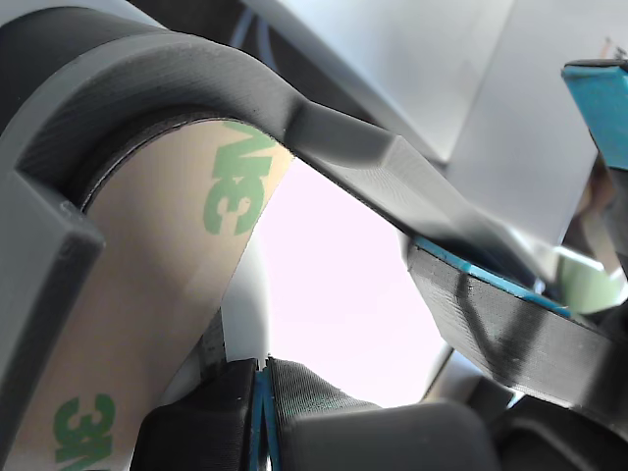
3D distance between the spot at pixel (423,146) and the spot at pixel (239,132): 23.2 cm
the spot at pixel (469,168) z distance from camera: 33.3 cm
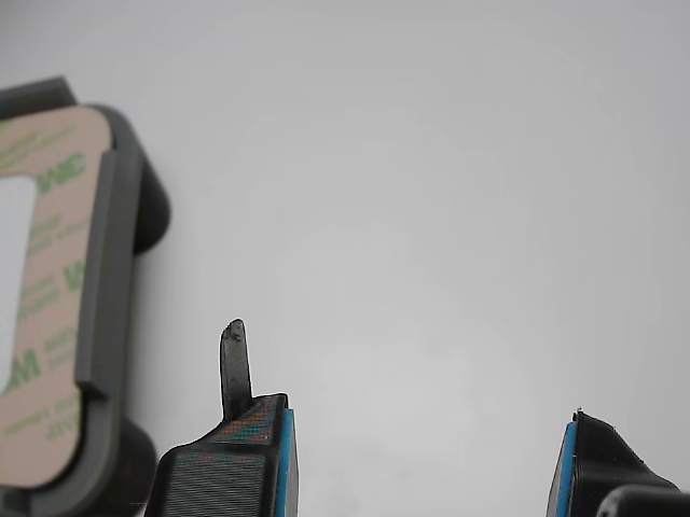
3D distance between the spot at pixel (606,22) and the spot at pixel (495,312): 18.2 cm
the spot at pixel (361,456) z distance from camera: 27.6 cm
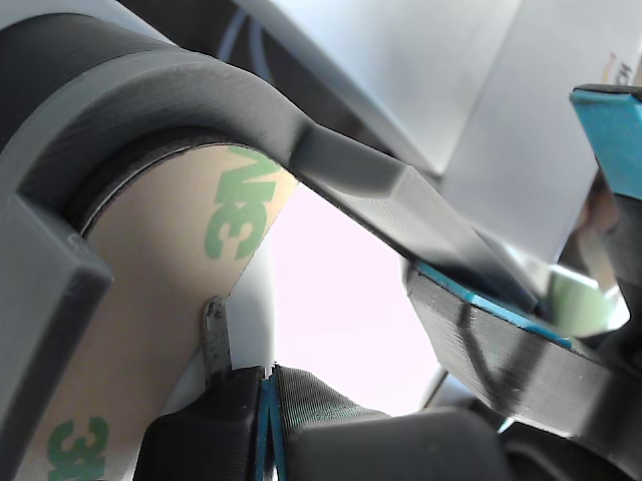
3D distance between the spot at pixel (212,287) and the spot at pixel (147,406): 2.3 cm
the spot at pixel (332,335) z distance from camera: 14.2 cm
